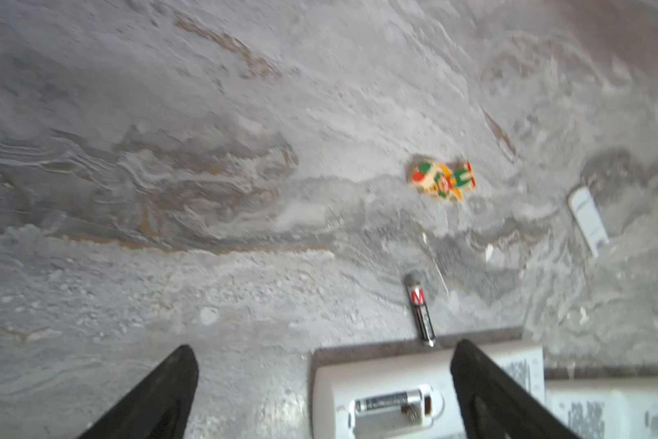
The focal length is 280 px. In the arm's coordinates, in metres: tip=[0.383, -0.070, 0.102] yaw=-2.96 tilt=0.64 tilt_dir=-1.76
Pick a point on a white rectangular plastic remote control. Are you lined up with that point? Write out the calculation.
White rectangular plastic remote control: at (334, 376)
Going straight down, the gripper lands at: (284, 301)
Gap right in the picture: about 0.028 m
Gap up in the picture: about -0.040 m
Picture right, in the arm's axes = (cos(yaw), sin(yaw)) = (cos(-2.96), sin(-2.96)) = (-0.984, -0.181)
Picture up, in the arm's axes = (-sin(yaw), cos(yaw)) = (0.181, -0.984)
Move = gap right * picture right + gap up * picture up = 0.028 * (-0.984, -0.181) + (-0.040) * (0.181, -0.984) = (-0.035, 0.034) m
Target = tip + move = (0.383, -0.070) + (-0.035, 0.034) = (0.348, -0.036) m
Length of the move = sqrt((-0.035)^2 + 0.034^2) = 0.049 m
Lined up (within 0.02 m)? 0.049 >= 0.02, so no
